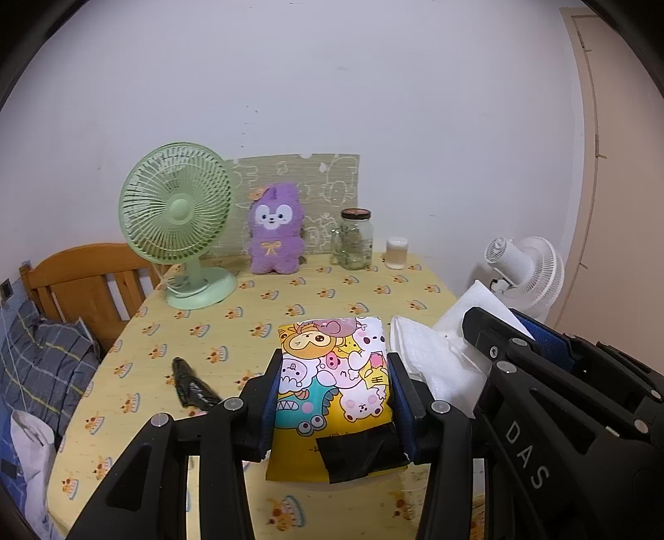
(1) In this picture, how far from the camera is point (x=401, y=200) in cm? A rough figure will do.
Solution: 68 centimetres
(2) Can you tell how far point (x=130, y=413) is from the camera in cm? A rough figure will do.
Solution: 24 centimetres
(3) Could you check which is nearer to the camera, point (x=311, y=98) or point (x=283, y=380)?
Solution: point (x=283, y=380)
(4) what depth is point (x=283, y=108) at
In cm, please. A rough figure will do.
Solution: 51 centimetres
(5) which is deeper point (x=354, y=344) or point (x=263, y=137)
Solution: point (x=263, y=137)
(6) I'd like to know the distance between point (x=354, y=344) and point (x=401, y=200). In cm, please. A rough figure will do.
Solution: 66 centimetres
